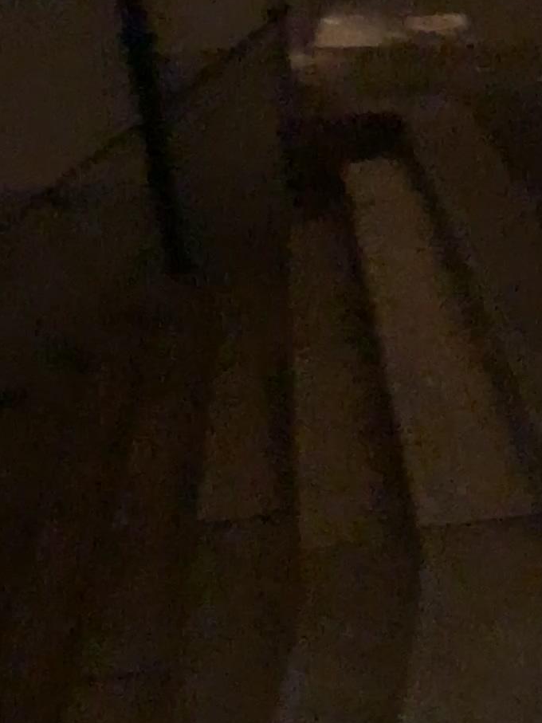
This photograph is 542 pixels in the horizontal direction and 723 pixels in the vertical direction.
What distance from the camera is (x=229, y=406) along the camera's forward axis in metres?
4.68

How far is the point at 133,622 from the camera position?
12.2 ft

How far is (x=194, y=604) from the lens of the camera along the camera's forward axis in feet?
11.7

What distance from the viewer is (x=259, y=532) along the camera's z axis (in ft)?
12.1

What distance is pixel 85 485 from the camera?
4.83 metres

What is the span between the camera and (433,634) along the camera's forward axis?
9.05 feet

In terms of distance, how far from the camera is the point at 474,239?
4.46 metres

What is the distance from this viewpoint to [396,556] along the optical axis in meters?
3.19

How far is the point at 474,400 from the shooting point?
3.56 m
